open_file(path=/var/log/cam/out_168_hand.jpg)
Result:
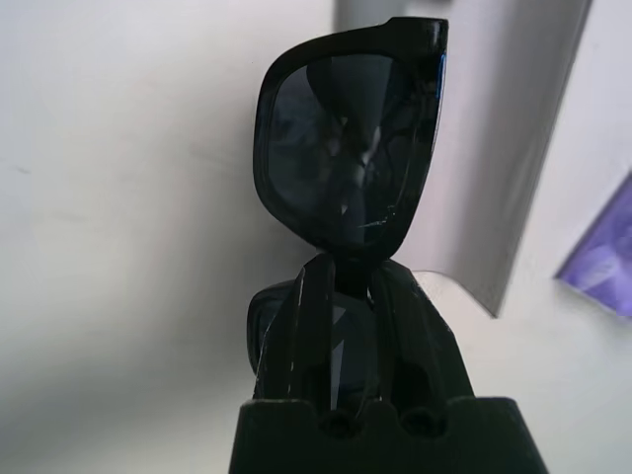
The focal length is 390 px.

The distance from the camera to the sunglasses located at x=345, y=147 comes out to 115mm.
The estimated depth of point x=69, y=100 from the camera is 145mm.
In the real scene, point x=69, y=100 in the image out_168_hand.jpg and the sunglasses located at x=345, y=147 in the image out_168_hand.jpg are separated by 107mm, point to point.
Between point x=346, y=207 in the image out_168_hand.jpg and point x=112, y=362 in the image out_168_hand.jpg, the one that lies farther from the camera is point x=112, y=362 in the image out_168_hand.jpg.
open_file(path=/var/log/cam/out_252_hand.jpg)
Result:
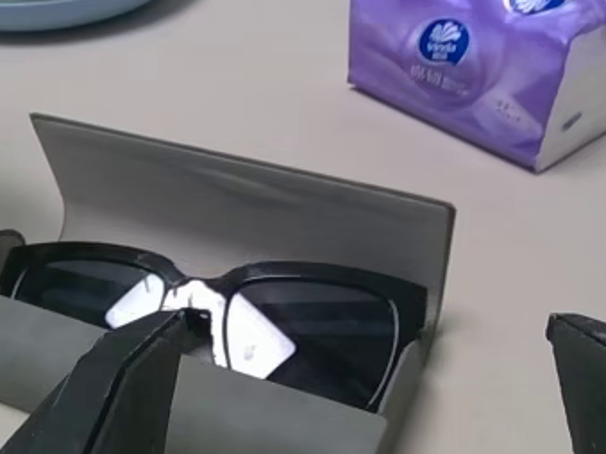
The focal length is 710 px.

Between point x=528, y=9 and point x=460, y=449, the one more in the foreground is point x=460, y=449.
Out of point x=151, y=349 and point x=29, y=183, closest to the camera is point x=151, y=349.
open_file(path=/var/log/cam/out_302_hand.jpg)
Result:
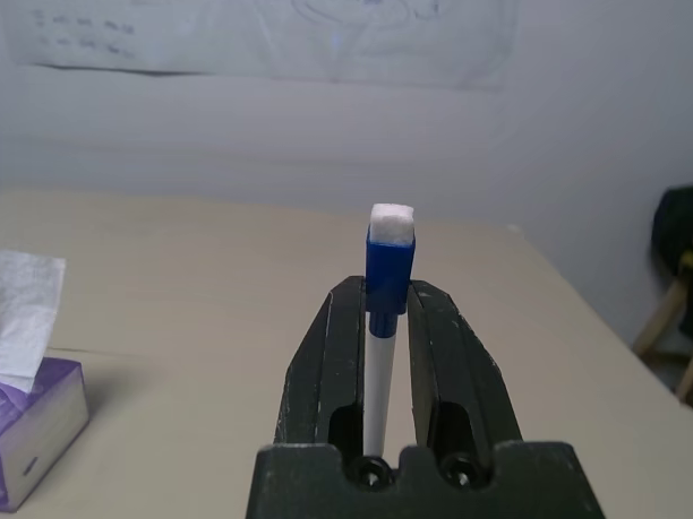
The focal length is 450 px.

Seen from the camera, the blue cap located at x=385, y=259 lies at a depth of 125mm.
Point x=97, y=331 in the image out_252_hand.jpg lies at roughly 199mm from the camera.
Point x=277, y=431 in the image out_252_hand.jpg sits 179mm from the camera.
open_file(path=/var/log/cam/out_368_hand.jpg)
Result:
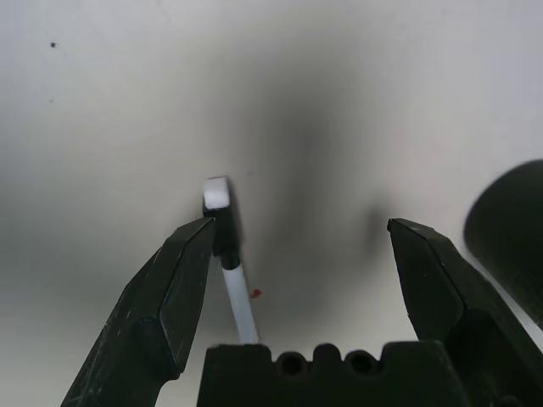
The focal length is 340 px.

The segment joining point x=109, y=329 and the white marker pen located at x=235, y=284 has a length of 78mm.
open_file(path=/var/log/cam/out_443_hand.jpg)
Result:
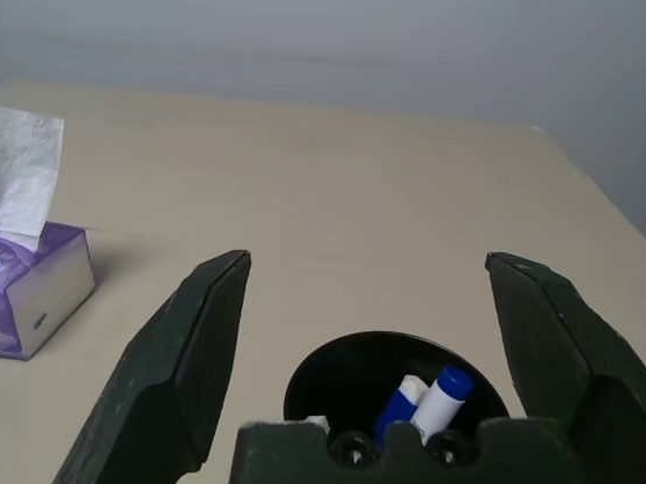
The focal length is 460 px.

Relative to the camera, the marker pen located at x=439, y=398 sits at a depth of 186mm.
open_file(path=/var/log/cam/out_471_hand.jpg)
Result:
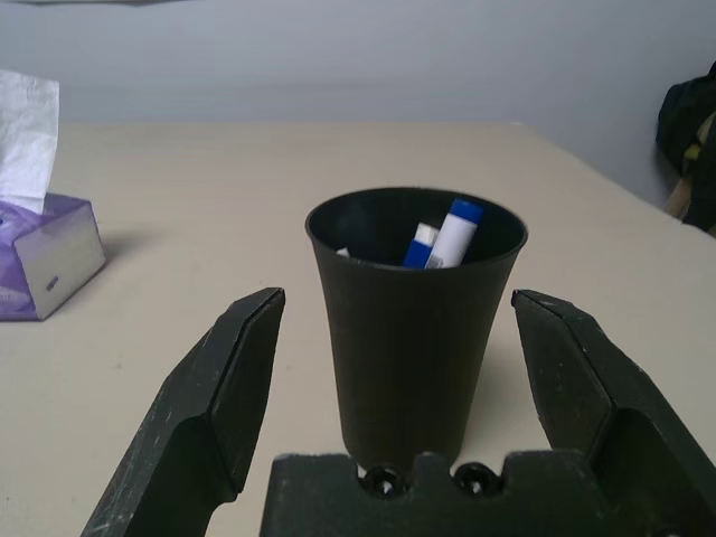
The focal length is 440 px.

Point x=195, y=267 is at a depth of 390mm.
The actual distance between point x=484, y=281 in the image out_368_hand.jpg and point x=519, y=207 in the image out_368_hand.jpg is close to 76mm.
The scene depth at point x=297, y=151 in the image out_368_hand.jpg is 128mm.
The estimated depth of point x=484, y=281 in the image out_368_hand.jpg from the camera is 84mm.
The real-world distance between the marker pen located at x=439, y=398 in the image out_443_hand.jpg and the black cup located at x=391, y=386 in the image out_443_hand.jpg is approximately 30mm.
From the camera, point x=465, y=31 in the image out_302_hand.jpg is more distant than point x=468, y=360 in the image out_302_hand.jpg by 1092mm.
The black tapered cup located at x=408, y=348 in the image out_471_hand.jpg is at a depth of 160mm.
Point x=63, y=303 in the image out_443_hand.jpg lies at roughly 365mm from the camera.
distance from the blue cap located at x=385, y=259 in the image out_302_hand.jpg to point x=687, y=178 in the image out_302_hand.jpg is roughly 1573mm
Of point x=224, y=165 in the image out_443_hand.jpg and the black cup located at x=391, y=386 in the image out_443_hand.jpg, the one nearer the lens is the black cup located at x=391, y=386 in the image out_443_hand.jpg.
